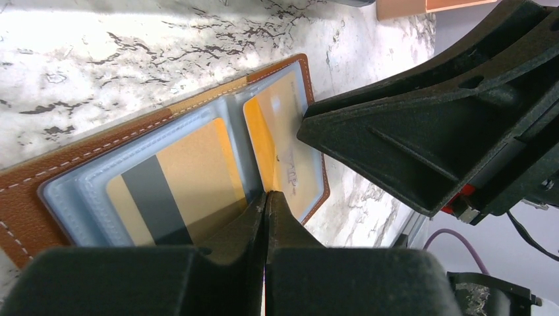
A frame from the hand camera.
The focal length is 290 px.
Gripper needs to go left or right to reach the gold credit card at 177,195? Answer in a sentence.
I'm going with left.
